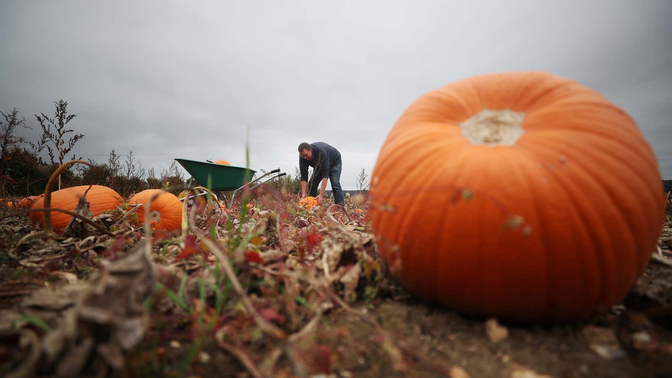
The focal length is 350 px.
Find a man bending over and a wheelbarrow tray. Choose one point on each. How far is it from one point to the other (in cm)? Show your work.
Man bending over: at (321, 170), depth ≈ 475.4 cm
Wheelbarrow tray: at (217, 174), depth ≈ 403.4 cm
Offset in the image plane ≈ 117.8 cm
Depth offset = 475.4 - 403.4 = 72.0 cm
Distance = √(offset in the image plane² + depth offset²) = √(117.8² + 72.0²) = 138.1 cm
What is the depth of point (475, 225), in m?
0.907
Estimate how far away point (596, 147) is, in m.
0.919
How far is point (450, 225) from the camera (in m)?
0.931
